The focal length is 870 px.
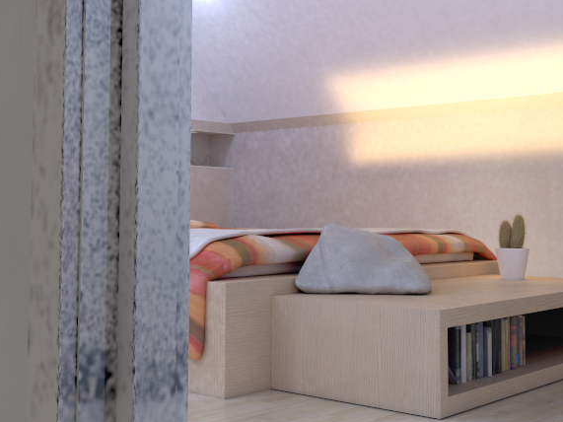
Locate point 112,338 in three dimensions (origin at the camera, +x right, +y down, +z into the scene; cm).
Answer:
(-22, 16, 114)

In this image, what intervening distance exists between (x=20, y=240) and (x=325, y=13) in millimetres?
4485

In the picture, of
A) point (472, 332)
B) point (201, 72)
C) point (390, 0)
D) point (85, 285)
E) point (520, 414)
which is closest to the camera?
point (85, 285)

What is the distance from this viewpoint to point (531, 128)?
17.7 ft

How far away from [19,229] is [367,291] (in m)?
1.68

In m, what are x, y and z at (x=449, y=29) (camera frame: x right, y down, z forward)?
(1.02, -1.11, 5.27)

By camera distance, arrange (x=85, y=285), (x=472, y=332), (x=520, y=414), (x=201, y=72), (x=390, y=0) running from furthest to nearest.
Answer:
(x=201, y=72) > (x=390, y=0) > (x=472, y=332) > (x=520, y=414) > (x=85, y=285)

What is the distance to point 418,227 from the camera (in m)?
5.93

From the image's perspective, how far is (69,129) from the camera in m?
1.09

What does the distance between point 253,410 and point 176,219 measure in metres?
1.54

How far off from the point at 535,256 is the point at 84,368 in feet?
15.2

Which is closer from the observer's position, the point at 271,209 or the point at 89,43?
the point at 89,43

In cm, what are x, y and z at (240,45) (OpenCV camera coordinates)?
(-30, -120, 632)

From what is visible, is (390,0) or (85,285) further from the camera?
(390,0)

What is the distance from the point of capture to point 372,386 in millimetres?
2645

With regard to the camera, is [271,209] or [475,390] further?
[271,209]

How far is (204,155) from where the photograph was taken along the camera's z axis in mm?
7254

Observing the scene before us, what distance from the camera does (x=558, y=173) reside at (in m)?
5.27

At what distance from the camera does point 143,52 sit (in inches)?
44.3

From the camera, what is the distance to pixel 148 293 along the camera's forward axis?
1135mm

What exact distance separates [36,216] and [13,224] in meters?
0.38

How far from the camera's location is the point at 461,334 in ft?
8.95

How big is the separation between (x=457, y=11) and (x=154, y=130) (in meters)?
4.32
